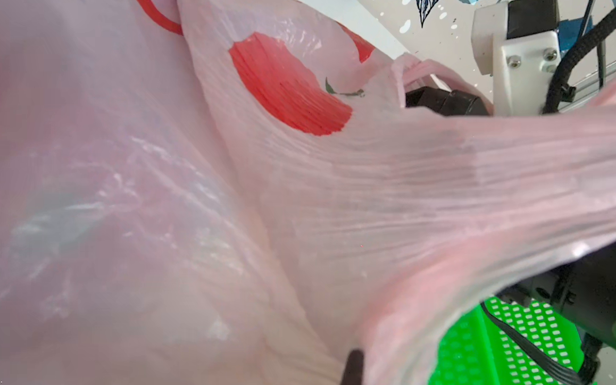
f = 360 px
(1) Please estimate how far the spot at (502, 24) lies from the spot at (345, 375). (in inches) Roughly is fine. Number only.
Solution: 7
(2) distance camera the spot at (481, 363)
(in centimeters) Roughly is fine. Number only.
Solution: 24
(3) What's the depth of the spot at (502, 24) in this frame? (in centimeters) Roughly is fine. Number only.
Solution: 18
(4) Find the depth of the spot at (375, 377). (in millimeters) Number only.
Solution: 83
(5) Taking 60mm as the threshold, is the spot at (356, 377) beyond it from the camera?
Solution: Yes.
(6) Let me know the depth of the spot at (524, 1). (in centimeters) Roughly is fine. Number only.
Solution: 17
